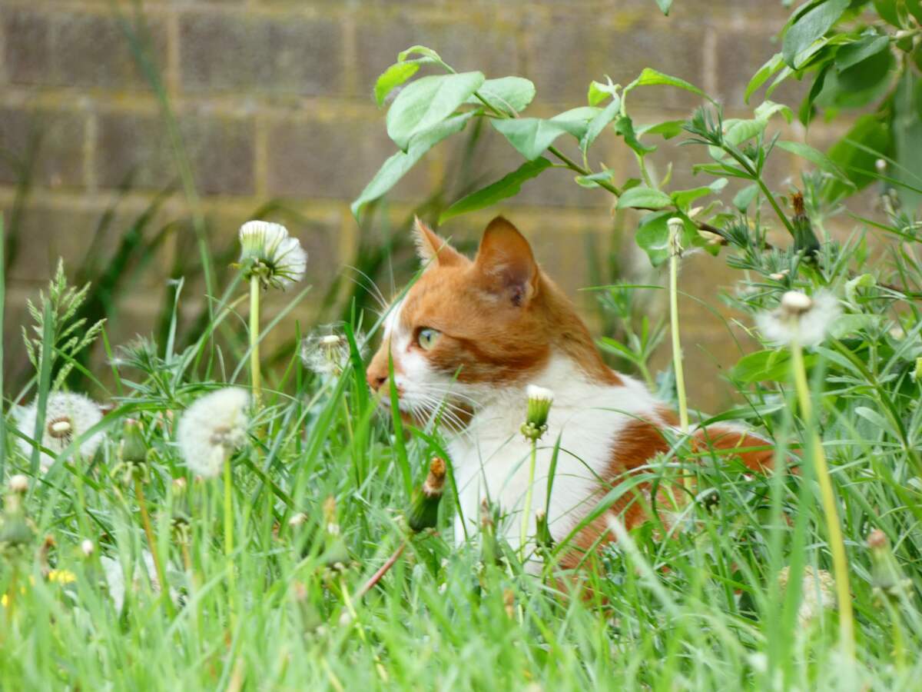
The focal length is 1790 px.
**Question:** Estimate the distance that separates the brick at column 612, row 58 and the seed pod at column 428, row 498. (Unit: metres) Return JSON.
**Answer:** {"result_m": 1.19}

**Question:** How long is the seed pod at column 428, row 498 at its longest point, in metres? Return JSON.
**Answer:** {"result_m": 0.04}

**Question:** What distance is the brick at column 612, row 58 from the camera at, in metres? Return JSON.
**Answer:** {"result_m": 2.09}

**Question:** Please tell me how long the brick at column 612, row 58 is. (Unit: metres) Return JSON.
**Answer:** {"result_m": 0.20}

